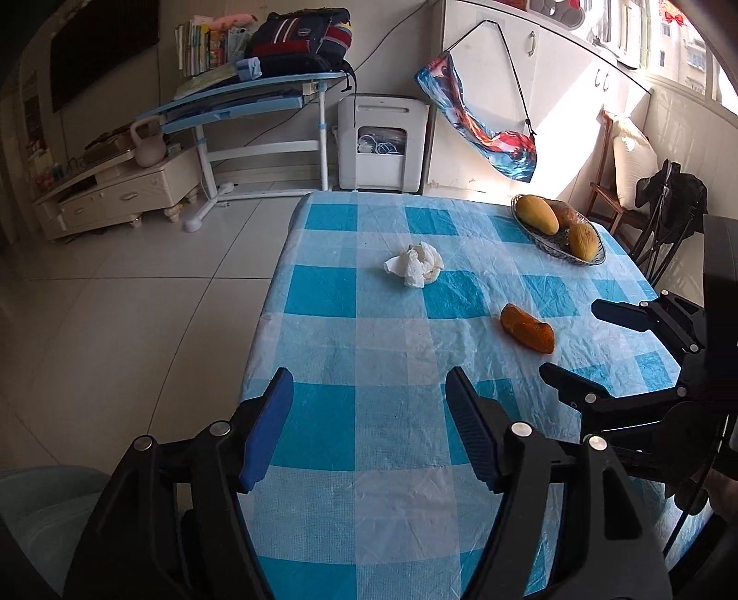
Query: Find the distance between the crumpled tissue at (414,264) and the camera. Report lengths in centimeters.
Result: Depth: 23.0 centimeters.
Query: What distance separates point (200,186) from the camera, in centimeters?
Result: It's roughly 123.3 centimeters from the lens.
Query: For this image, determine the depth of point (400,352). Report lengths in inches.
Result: Roughly 7.6 inches.
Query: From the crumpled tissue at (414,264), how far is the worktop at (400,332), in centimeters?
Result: roughly 6.0 centimeters
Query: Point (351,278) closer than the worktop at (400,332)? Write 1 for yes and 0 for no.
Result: 0
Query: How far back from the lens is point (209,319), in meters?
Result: Its depth is about 0.748 meters.
